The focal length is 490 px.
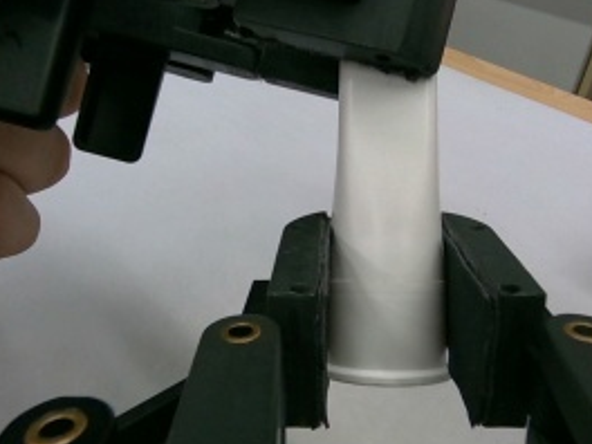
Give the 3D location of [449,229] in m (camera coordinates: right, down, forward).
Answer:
(0.030, 0.002, 0.093)

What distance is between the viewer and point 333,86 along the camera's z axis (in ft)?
0.407

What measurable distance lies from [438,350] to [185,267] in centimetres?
19.1

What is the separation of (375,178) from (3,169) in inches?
3.90

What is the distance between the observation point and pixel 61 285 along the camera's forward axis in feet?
0.813

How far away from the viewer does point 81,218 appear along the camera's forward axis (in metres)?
0.289

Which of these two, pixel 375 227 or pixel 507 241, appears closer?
pixel 375 227

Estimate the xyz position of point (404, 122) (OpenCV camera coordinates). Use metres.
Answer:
(0.020, -0.018, 0.088)

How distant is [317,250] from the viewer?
3.28 inches

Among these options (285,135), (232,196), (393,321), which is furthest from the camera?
(285,135)

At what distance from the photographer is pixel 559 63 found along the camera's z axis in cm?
130.8

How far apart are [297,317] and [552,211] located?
274mm

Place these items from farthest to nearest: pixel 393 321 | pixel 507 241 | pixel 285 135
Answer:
pixel 285 135
pixel 507 241
pixel 393 321

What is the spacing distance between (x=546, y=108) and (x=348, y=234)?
0.386 meters

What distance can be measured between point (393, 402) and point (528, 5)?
1.435m

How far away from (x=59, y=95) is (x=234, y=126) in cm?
27.3

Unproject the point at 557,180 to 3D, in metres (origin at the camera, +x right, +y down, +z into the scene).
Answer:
(0.179, -0.028, 0.319)

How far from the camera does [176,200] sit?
0.302 metres

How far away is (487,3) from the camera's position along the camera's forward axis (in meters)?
1.384

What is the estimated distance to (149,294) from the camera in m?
0.243

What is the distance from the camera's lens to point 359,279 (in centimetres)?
8.7

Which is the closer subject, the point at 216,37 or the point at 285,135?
the point at 216,37

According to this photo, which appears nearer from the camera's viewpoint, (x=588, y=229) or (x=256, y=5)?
(x=256, y=5)
